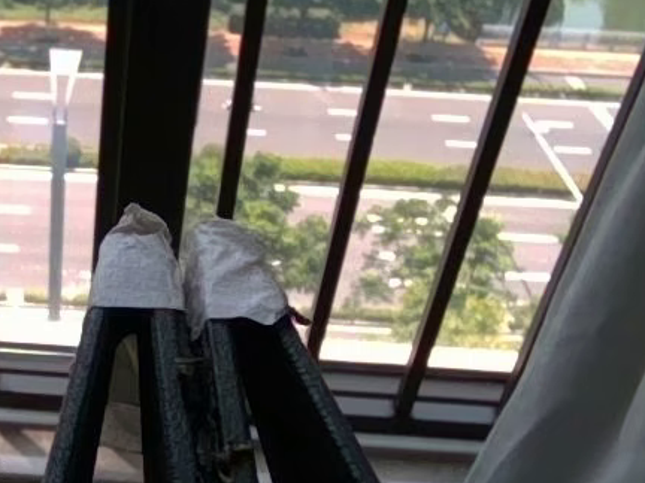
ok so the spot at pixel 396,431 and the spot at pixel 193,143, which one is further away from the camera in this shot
the spot at pixel 396,431
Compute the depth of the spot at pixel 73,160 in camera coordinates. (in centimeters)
102.8 centimeters
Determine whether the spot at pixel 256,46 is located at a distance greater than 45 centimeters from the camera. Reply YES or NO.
YES
